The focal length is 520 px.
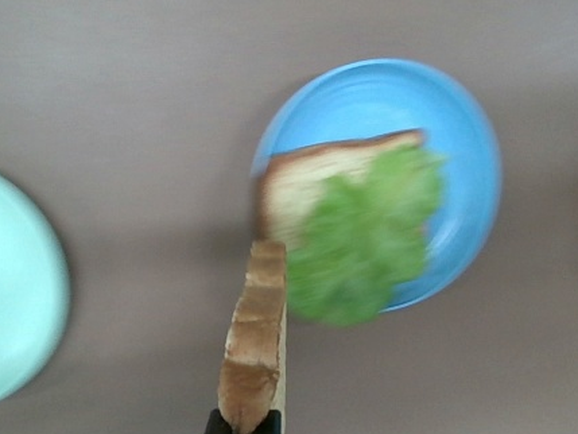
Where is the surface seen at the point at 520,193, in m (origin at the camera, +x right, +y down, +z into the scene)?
(0.200, -0.020, 0.456)

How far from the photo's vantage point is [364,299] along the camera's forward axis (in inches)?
15.24

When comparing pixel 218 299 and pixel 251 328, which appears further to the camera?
pixel 218 299

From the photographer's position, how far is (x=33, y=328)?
39.4 centimetres

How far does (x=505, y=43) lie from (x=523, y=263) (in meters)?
0.189

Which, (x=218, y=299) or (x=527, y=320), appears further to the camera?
(x=527, y=320)

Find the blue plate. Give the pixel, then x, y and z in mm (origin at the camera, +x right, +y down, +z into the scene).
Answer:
(462, 151), at (142, -53, 433)

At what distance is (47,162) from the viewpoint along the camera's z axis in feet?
1.255

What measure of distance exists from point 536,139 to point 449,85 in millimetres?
97

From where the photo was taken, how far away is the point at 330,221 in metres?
0.377

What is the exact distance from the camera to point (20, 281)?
38.6 centimetres

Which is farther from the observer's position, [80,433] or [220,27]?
[80,433]

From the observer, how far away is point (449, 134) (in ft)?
1.409

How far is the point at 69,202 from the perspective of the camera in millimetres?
390

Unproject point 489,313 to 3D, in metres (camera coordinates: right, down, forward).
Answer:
(0.181, 0.088, 0.472)

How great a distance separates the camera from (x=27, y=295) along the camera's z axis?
389 mm

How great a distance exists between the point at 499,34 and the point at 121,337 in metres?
0.390

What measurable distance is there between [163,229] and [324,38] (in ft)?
0.629
